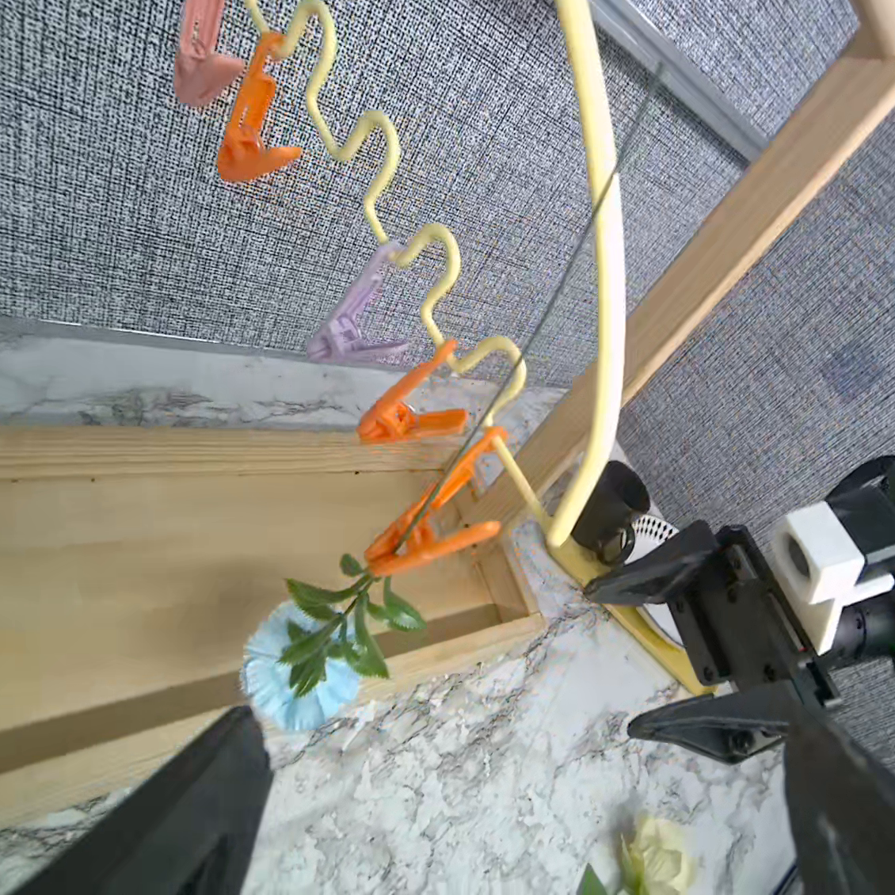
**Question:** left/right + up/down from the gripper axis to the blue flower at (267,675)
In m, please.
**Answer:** Left 0.139 m / down 0.163 m.

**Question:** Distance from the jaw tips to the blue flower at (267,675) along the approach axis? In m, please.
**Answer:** About 0.146 m.

